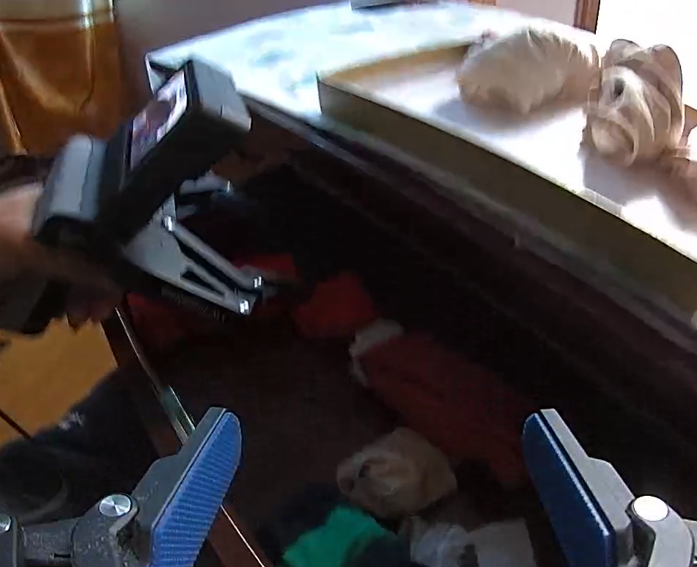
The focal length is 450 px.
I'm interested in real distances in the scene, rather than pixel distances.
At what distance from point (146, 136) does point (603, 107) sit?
279 millimetres

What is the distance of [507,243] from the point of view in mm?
233

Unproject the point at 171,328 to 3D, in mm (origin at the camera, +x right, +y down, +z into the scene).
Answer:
(-143, 35, 344)

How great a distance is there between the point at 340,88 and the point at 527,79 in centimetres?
15.1

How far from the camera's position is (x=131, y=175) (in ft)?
0.61

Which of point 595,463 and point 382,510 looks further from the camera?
point 382,510

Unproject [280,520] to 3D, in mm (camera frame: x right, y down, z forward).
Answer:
(-40, 131, 226)

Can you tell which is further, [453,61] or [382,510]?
[453,61]

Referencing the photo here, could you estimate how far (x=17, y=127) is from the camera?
5.627 feet

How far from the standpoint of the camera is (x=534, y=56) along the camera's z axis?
1.022ft

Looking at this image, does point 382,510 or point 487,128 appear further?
point 487,128

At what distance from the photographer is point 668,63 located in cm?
24.3

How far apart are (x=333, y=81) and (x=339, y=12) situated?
465 millimetres

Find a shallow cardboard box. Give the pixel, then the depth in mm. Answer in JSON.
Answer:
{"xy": [522, 178], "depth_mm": 230}

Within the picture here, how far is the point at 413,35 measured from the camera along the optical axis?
1.749ft

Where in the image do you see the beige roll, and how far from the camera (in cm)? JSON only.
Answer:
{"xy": [397, 475], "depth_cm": 24.0}

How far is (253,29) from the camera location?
1.991ft

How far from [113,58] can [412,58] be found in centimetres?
203.8

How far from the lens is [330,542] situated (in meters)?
0.20
